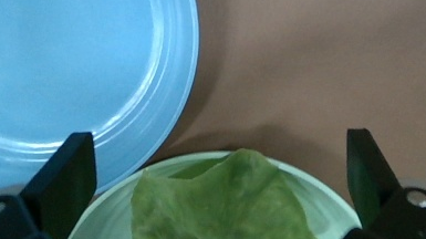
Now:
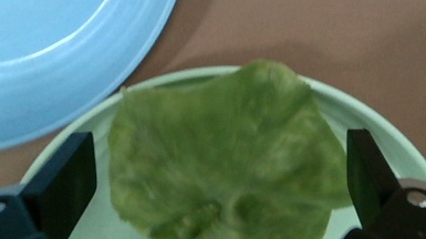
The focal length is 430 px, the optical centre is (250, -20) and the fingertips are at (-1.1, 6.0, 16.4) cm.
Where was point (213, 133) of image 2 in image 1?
[208, 206]
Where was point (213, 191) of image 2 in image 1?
out of view
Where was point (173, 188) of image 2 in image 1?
[178, 237]
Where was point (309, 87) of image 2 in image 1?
[277, 168]
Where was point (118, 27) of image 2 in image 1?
[143, 118]
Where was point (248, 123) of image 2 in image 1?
[233, 194]
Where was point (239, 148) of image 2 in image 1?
[226, 212]
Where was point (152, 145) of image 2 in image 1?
[164, 210]
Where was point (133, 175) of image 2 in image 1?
[149, 227]
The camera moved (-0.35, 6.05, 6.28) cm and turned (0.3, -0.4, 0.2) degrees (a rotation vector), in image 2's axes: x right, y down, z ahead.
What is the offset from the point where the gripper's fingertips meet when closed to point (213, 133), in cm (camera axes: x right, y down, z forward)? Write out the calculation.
In image 1: (208, 206)
Lens distortion: small
Without the rotation = (208, 206) rotated by (-0.3, 0.4, -0.2) degrees = (212, 209)
Shift in y = 209 − 133 = 76 px
Pixels from centre = 209 − (-20) = 229 px
Depth = (focal length × move down − pixels from centre × move ahead) / shift = (430 × 6.05 − 229 × 6.28) / 76 = (2601.5 − 1438.12) / 76 = 1163.38 / 76 = 15.3 cm
Right of the camera = (x − centre x) × depth / focal length = (213 − 250) × 15.3 / 430 = -1.3 cm
Down from the camera = (y − centre y) × depth / focal length = (133 − (-20)) × 15.3 / 430 = 5.4 cm
Offset = (right, down, depth) − fingertips = (-1.3, 5.4, 15.3) − (-1.1, 6.0, 16.4) = (-0.2, -0.6, -1.1) cm
Would the fingertips close on that exact spot? yes
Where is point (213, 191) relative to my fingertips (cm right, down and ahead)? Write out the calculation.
In image 1: out of view, so can't triangulate
Depth ≈ 15.8 cm
Right of the camera = (x − centre x) × depth / focal length = (213 − 250) × 15.8 / 430 = -1.4 cm
Down from the camera = (y − centre y) × depth / focal length = (191 − (-20)) × 15.8 / 430 = 7.8 cm
Offset = (right, down, depth) − fingertips = (-1.4, 7.8, 15.8) − (-1.1, 6.0, 16.4) = (-0.3, 1.8, -0.6) cm
Would the fingertips close on that exact spot? maybe
